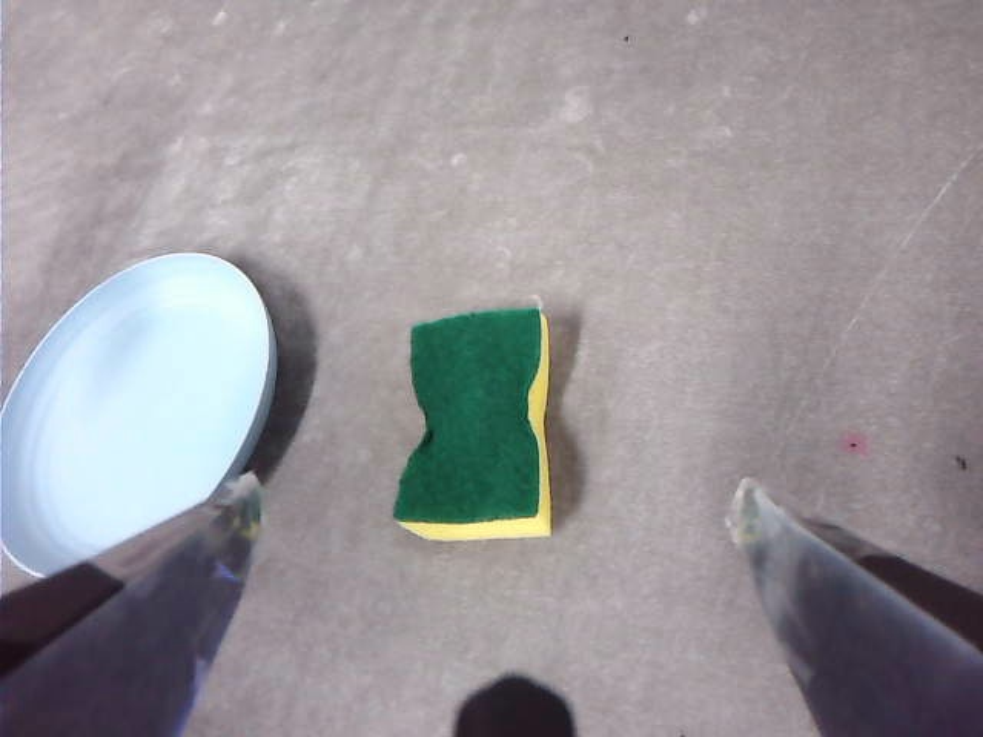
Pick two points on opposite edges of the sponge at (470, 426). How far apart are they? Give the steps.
True size ≈ 10.4 cm
Edge pixels: (470, 313), (472, 540)
Size in pixels = √((472 - 470)² + (540 - 313)²) = 227 px
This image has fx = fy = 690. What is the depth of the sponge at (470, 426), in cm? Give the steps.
Depth = focal length × true size / size in pixels = 690 × 10.4 / 227 = 31.6 cm
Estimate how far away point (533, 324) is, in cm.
31.6
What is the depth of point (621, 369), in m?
0.328
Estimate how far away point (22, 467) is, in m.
0.409
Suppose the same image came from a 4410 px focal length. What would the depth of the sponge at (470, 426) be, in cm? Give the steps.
Depth = focal length × true size / size in pixels = 4410 × 10.4 / 227 = 202.0 cm
